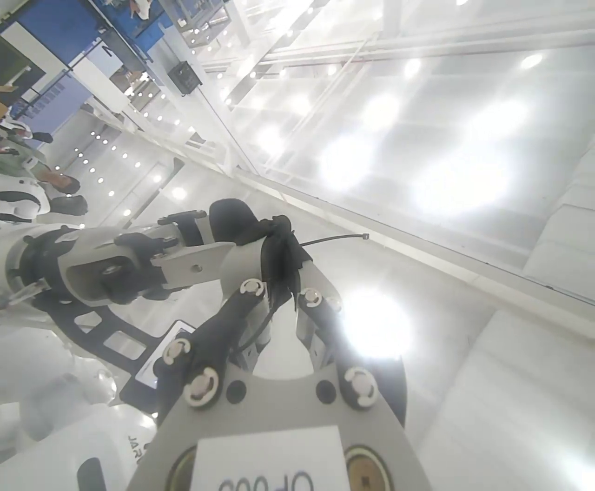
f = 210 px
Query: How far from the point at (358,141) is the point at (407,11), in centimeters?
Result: 253.4 centimeters
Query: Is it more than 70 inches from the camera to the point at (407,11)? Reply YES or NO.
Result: YES
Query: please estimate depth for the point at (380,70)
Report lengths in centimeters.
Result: 444.3 centimeters
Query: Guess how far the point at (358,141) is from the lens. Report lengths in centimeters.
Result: 454.2 centimeters
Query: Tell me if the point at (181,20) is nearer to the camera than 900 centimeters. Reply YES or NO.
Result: YES
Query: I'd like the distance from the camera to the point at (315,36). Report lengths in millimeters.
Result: 5221 millimeters
